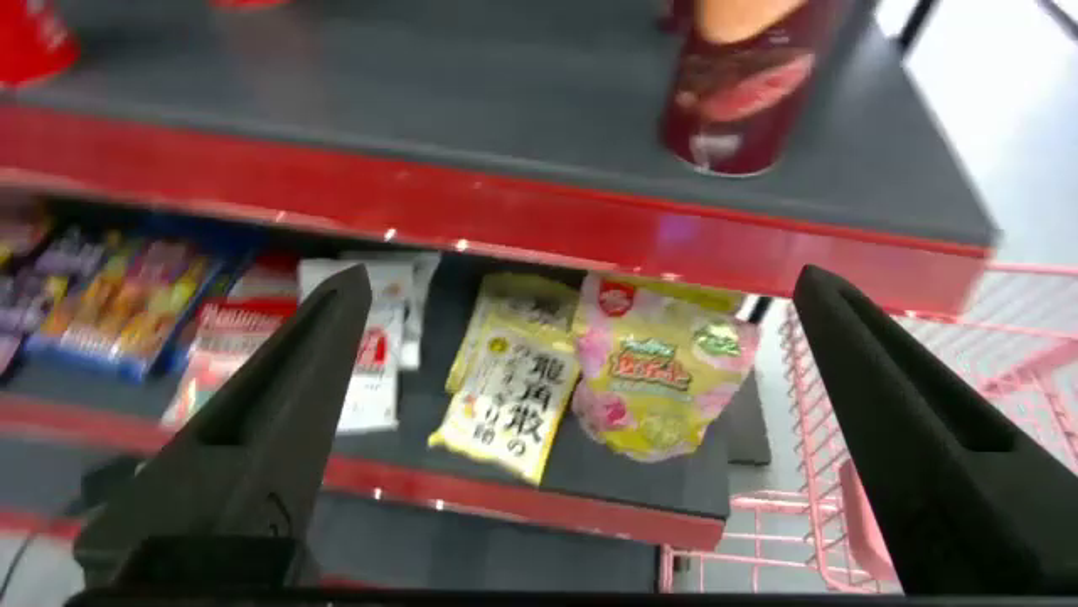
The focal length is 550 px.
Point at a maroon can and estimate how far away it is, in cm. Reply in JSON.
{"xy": [758, 41], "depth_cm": 22.3}
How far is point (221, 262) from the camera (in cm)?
72.6
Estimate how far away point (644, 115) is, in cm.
30.5
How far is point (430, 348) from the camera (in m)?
0.69
